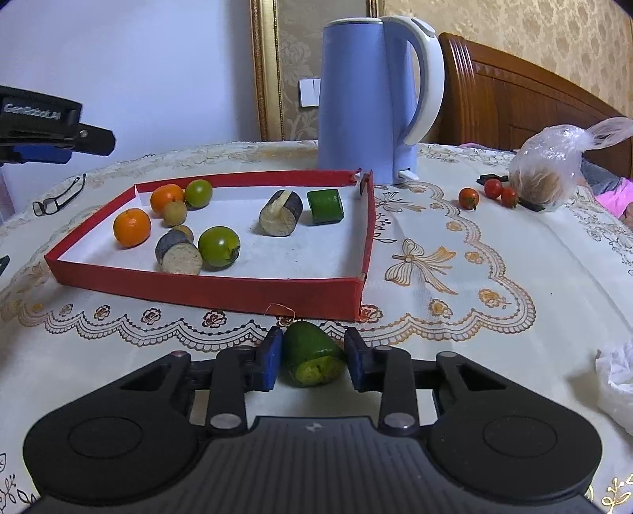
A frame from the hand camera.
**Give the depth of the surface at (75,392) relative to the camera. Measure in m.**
About 0.135 m.

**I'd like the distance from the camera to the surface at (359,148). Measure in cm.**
About 35.8 cm.

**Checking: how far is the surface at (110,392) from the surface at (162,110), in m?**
About 1.052 m.

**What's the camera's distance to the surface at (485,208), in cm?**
About 31.8 cm.

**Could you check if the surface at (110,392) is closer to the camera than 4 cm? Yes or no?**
No.

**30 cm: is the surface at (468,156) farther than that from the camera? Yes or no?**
Yes.

